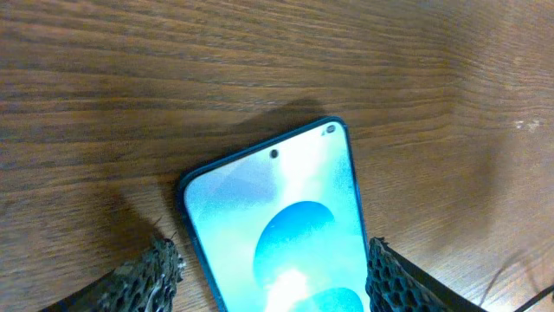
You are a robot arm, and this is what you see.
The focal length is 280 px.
Relative to where the gripper currently aims, the phone lies 0.2 centimetres left and 0.9 centimetres up.
Along the gripper's pointing direction, the phone lies ahead of the fingertips by 1.6 centimetres.
